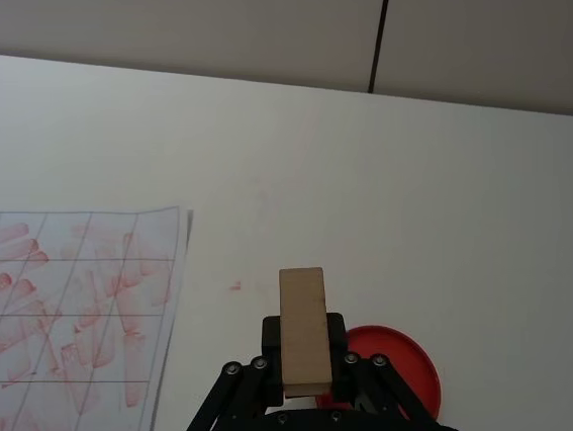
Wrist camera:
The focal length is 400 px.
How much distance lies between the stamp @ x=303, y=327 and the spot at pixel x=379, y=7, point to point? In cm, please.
Around 26.0 centimeters
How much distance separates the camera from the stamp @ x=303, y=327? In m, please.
Around 0.153 meters
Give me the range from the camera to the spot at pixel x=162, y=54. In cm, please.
Around 37.8 centimeters
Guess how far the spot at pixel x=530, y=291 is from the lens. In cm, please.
Around 25.2 centimeters
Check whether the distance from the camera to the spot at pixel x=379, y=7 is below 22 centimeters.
No
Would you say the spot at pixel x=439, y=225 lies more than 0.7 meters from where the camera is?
No
